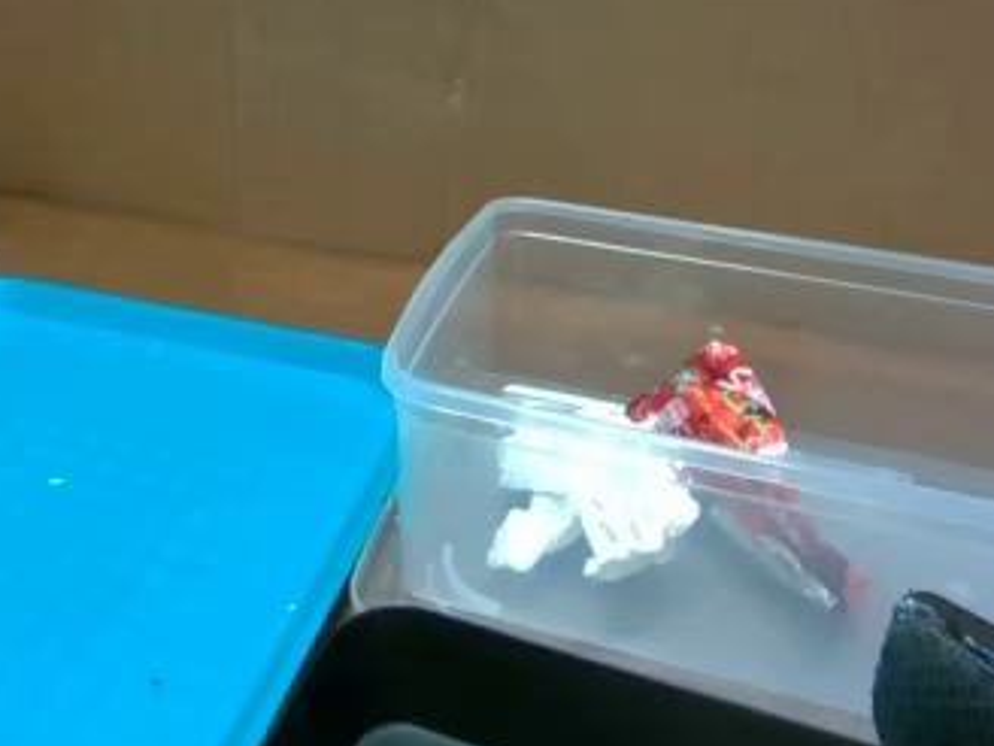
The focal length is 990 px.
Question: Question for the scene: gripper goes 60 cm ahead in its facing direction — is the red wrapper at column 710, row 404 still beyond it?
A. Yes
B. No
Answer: B

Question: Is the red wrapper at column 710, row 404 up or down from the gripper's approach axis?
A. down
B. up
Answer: A

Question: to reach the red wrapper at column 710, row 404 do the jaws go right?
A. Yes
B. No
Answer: A

